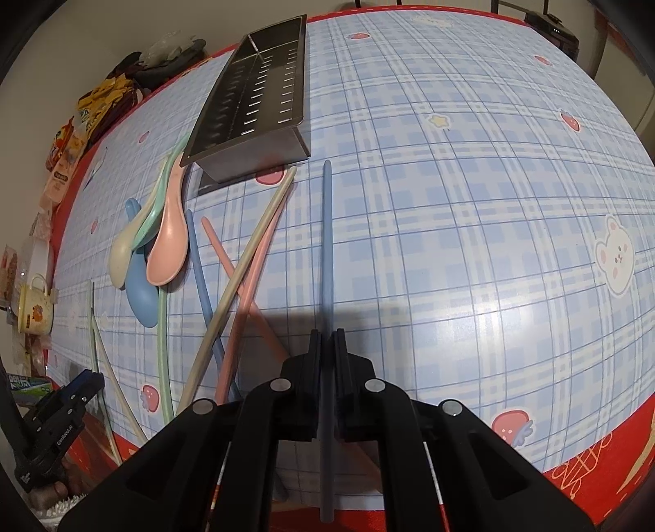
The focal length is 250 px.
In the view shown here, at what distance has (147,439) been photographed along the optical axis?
145mm

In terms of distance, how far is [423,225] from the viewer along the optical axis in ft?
0.449

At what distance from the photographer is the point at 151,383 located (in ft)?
0.515

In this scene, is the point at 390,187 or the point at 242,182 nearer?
the point at 390,187

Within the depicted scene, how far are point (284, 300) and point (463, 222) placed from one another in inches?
4.55

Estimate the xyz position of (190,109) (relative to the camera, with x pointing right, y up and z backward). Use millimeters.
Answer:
(-190, 228, -259)

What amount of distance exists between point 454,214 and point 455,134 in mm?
71

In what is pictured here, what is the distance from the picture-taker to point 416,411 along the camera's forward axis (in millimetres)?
62

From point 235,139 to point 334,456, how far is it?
20.2 cm

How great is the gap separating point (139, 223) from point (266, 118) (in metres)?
0.159

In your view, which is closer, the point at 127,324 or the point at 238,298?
the point at 238,298

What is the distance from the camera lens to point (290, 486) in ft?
0.369

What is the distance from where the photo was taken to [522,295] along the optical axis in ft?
0.362

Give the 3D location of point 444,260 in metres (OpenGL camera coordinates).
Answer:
(0.065, 0.006, -0.128)

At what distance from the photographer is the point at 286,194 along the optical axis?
0.548ft

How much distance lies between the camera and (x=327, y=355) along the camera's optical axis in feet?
0.389

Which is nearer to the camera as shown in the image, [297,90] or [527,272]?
[527,272]

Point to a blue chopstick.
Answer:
[326,228]

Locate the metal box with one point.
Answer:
(262, 94)
